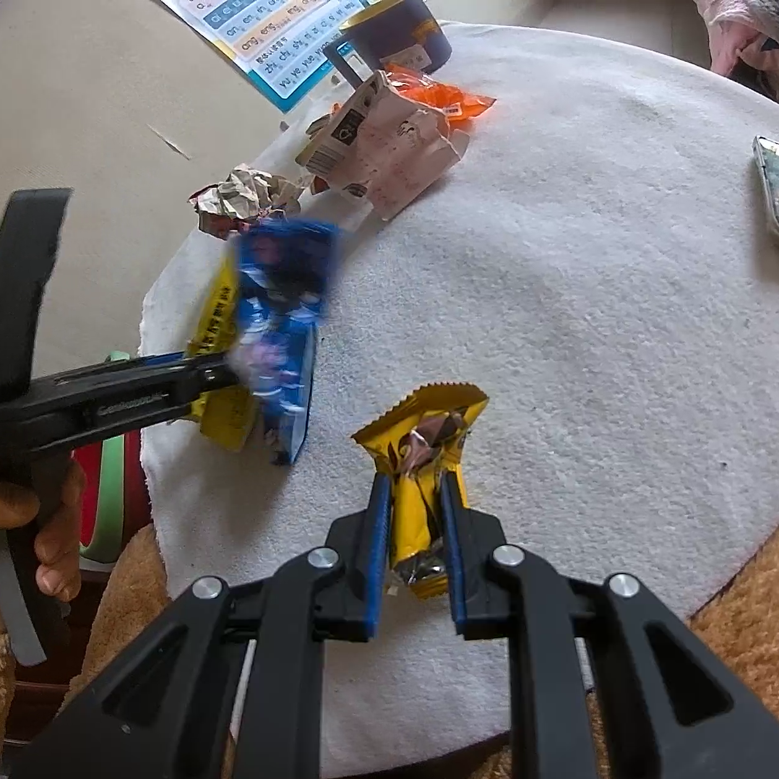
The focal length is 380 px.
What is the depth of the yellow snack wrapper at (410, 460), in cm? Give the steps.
Physical span ≈ 5.6 cm
Opposite edges: (389, 560), (427, 385)
Span in pixels = √((427 - 389)² + (560 - 385)²) = 179 px
Distance from the camera = focal length · physical span / span in pixels = 380 · 5.6 / 179 = 11.9 cm
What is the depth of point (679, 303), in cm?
12.0
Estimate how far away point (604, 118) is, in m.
0.161
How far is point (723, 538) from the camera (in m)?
0.089
